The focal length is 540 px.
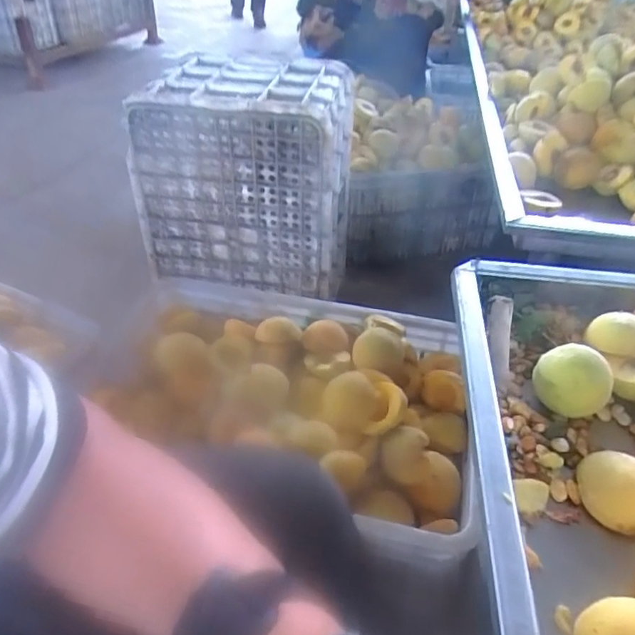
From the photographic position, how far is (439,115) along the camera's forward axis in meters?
1.500

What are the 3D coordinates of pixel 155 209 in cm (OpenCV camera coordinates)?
(-30.7, -20.5, 101.7)

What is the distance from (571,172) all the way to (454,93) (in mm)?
1690

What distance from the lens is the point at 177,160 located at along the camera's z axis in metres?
0.953

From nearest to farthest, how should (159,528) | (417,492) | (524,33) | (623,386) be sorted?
1. (159,528)
2. (623,386)
3. (417,492)
4. (524,33)

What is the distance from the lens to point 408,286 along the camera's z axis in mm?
1491

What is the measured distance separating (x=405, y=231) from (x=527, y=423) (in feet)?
3.192

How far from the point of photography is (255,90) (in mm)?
968

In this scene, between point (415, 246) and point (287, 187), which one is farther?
point (415, 246)

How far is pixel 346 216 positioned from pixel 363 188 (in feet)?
0.354

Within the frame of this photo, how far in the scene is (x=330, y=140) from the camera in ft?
2.922

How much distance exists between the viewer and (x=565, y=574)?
0.374 m

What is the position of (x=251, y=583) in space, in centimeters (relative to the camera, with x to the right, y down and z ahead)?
(-2.9, 11.8, 24.2)

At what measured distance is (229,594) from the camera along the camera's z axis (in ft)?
0.788

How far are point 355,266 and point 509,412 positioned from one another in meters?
1.091

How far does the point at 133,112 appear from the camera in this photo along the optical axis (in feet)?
2.969

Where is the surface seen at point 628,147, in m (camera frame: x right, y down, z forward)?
(0.484, -0.264, 0.822)

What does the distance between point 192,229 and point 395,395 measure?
22.59 inches

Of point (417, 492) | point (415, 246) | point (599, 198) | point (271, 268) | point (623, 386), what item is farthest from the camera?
point (415, 246)

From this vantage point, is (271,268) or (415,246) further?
(415,246)

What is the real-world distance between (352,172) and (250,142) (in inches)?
19.42

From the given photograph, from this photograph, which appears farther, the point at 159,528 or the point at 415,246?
the point at 415,246

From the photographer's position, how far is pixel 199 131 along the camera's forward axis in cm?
90.8
